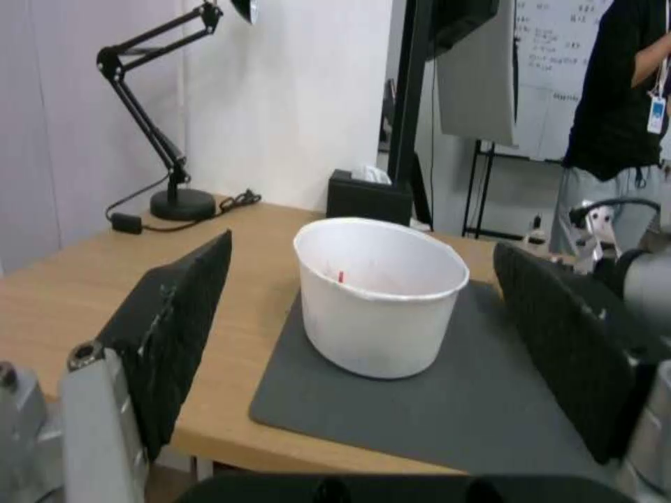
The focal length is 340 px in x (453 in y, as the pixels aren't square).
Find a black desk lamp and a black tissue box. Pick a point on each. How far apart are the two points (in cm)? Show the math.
Black desk lamp: pixel (183, 204), depth ≈ 78.1 cm
Black tissue box: pixel (368, 198), depth ≈ 79.5 cm
Offset in the image plane ≈ 43.0 cm
Depth offset = 79.5 - 78.1 = 1.4 cm
Total distance = √(offset in the image plane² + depth offset²) = √(43.0² + 1.4²) = 43.0 cm
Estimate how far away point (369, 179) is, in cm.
83.5
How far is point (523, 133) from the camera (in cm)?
259.0
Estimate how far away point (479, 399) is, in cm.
39.4
